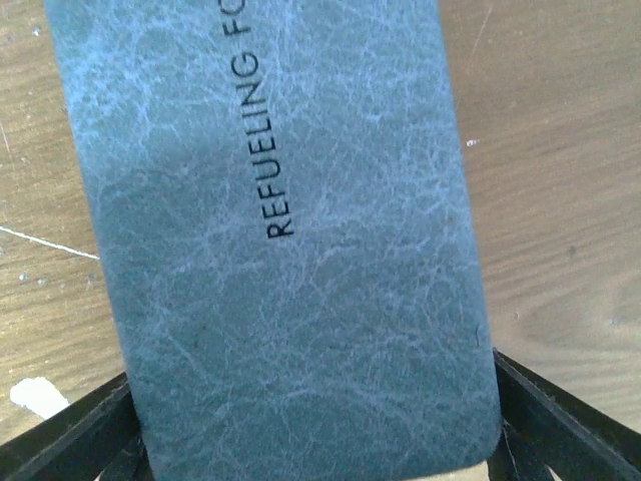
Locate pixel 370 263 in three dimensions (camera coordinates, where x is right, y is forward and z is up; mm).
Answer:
(8, 66, -3)

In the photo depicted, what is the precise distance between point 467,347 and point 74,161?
10.3 cm

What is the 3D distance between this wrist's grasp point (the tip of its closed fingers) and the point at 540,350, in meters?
0.057

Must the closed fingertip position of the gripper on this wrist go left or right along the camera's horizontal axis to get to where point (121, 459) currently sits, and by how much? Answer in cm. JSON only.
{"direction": "left", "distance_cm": 4.1}

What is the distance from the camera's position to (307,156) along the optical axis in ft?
0.211

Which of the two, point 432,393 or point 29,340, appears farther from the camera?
point 29,340

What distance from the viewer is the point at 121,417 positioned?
7.0 cm

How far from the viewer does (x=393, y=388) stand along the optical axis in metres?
0.068

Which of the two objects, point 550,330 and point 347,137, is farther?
point 550,330

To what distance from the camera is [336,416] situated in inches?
2.69

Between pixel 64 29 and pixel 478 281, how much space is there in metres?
0.081

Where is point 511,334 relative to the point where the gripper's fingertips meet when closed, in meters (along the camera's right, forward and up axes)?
(0.049, 0.006, 0.009)

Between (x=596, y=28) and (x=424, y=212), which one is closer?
(x=424, y=212)

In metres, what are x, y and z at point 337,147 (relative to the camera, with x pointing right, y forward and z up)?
(0.002, 0.064, 0.015)

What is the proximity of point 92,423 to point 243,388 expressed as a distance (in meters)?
0.025

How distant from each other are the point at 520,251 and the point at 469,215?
0.140 ft

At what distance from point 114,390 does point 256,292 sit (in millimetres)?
34

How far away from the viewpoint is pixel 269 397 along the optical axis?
6.8 centimetres

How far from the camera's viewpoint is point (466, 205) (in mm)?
66

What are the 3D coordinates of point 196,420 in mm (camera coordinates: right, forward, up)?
(-22, 69, -32)

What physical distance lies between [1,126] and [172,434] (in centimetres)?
9.1

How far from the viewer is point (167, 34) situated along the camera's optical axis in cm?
6.3

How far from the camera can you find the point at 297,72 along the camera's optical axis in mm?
63

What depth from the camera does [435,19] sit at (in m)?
0.064
